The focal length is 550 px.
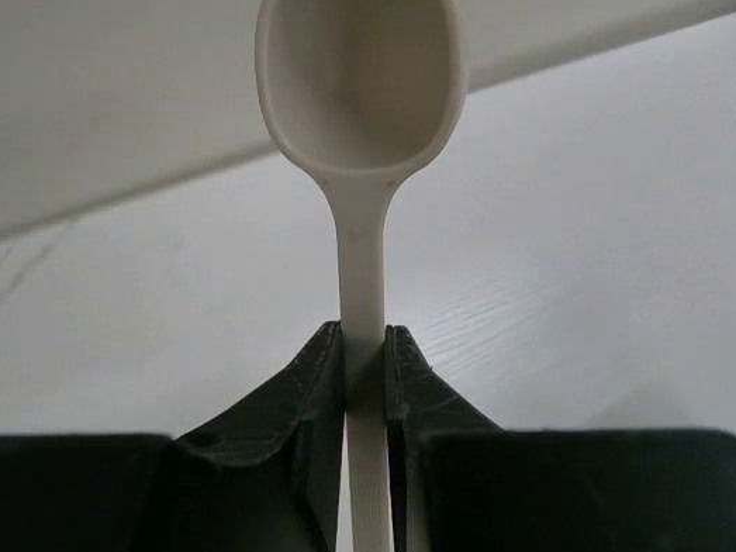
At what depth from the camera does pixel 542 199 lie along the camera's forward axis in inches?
18.41

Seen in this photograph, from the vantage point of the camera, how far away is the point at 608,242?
1.523ft

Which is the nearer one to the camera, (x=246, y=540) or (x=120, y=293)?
(x=246, y=540)

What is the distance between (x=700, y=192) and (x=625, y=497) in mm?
564

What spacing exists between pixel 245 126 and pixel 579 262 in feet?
0.94

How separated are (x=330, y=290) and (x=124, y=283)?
0.14 meters

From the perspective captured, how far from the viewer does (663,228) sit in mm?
480

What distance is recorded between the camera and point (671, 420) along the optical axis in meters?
0.42

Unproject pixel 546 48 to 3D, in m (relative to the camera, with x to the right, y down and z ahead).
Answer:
(0.163, -0.207, 0.495)

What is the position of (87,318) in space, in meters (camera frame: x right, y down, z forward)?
(-0.187, 0.029, 0.372)

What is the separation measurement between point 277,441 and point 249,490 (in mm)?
23

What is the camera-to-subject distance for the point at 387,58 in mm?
127

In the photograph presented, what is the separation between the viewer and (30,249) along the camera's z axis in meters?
0.38

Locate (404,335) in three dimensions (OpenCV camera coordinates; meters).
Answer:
(0.009, 0.014, 0.130)

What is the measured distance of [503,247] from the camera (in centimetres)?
44.5

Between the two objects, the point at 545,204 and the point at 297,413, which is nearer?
the point at 297,413

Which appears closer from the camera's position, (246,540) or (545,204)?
(246,540)

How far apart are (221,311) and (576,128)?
0.35 meters

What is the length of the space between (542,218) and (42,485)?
0.46m

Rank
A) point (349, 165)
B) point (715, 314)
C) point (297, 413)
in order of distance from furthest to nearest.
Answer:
point (715, 314)
point (349, 165)
point (297, 413)

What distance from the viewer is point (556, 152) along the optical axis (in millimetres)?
487

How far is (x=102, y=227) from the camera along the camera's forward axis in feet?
1.29

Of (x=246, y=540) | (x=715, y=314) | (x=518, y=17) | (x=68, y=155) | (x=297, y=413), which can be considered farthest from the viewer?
(x=715, y=314)
